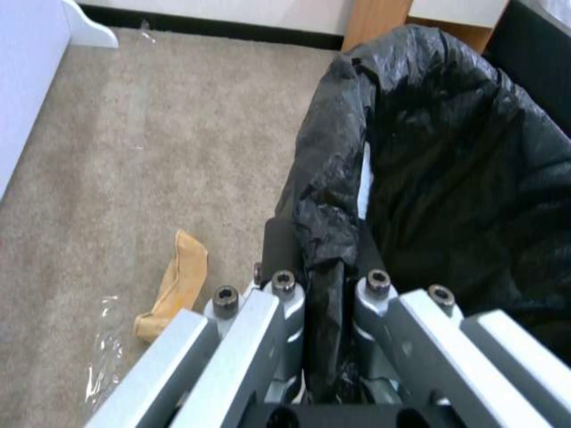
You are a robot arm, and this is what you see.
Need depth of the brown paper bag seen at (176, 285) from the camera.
55.0 cm.
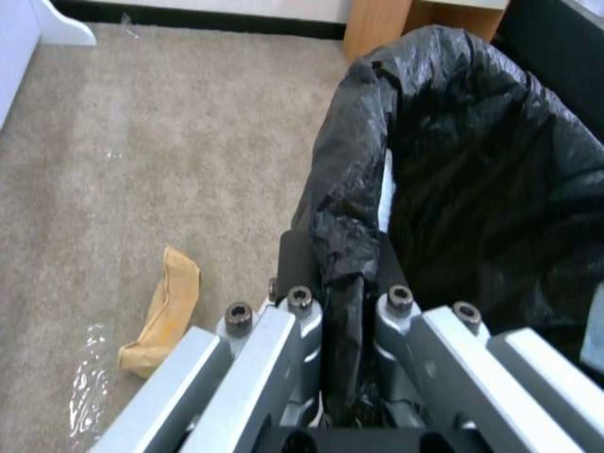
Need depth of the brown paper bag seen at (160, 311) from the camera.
52.0 cm.
